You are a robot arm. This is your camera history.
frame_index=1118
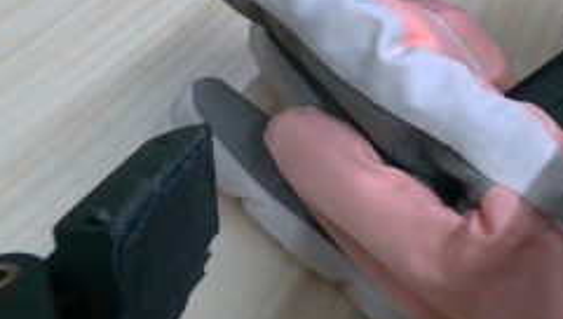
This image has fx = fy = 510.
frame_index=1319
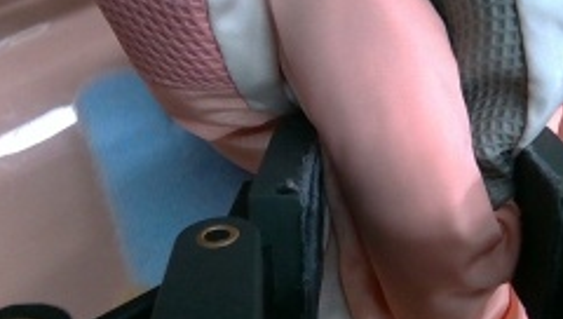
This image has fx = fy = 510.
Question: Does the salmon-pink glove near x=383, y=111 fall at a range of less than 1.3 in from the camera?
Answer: No.

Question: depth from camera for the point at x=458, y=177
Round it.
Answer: 3 in.

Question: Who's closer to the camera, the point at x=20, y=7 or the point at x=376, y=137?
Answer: The point at x=376, y=137.

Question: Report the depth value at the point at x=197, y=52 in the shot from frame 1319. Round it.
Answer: 3 in.

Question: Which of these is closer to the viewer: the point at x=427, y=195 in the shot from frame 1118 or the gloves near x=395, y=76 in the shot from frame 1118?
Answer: The gloves near x=395, y=76 in the shot from frame 1118.

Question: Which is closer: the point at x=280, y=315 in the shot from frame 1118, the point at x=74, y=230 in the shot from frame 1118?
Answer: The point at x=74, y=230 in the shot from frame 1118.

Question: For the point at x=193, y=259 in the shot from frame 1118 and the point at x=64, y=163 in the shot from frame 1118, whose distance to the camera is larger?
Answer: The point at x=64, y=163 in the shot from frame 1118.

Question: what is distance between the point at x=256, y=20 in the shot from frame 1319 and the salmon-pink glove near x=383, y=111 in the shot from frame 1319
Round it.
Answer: 1 in.

